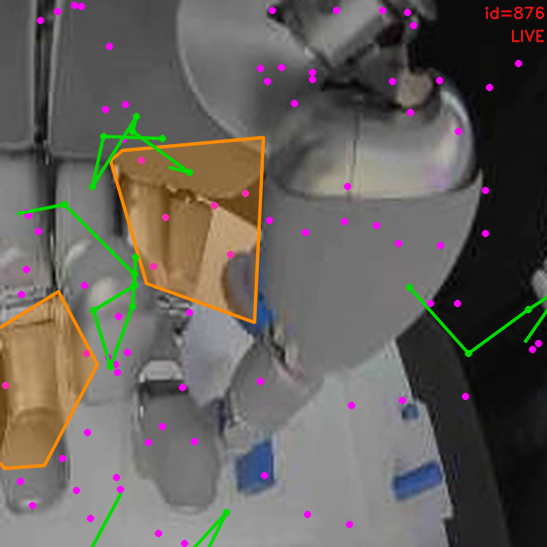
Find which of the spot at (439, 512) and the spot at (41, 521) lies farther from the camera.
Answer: The more distant is the spot at (439, 512).
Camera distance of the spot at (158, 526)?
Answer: About 11.6 cm.
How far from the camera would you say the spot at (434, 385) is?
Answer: The camera is 44.9 cm from the spot at (434, 385).
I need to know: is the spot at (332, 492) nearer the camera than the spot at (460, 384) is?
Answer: yes
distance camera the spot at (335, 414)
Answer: Around 23.2 cm.
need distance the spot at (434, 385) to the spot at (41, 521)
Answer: I get 49.2 cm.
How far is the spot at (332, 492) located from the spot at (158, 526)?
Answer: That's roughly 12.0 cm.
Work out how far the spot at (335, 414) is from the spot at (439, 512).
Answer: roughly 15.8 cm
